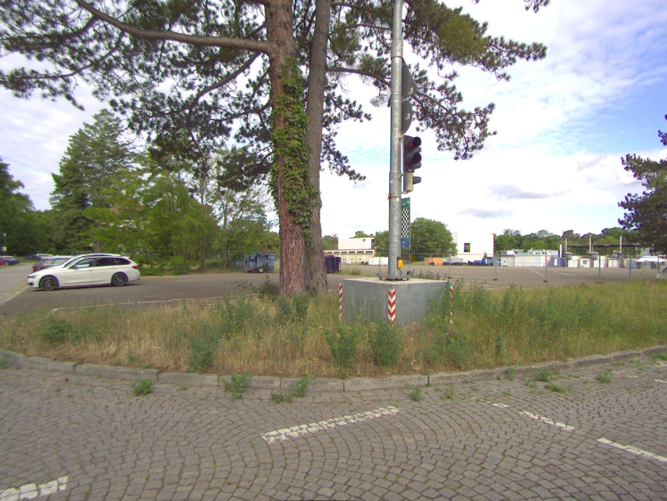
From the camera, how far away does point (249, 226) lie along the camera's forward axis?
30.8 m

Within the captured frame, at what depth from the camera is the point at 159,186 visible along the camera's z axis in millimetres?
27758

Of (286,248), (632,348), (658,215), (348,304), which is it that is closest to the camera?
(348,304)

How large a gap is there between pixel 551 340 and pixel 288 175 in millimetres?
6036

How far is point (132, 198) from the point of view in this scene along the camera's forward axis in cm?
2685

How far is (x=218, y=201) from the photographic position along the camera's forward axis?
3215 centimetres

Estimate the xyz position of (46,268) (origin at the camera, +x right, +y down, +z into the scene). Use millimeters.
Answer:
(-12622, 755, 17652)

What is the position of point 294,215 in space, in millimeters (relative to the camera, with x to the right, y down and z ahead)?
(-907, -770, 9443)

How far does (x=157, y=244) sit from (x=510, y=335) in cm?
2839

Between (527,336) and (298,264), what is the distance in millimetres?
5122

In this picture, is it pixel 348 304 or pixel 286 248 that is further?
pixel 286 248

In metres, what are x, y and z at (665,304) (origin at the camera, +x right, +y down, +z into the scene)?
(8.57, 1.34, 10.90)

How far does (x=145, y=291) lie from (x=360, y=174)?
9.53 metres

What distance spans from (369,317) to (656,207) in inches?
1454

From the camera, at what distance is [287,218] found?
9401mm

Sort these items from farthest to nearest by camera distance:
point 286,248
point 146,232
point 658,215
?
point 658,215, point 146,232, point 286,248

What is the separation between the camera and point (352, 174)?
16.9m

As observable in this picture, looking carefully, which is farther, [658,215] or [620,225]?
[620,225]

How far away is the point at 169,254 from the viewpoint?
2931 centimetres

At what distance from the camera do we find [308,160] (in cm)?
1126

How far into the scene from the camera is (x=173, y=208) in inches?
1270

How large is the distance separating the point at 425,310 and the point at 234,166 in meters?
9.34

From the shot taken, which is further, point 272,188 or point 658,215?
point 658,215
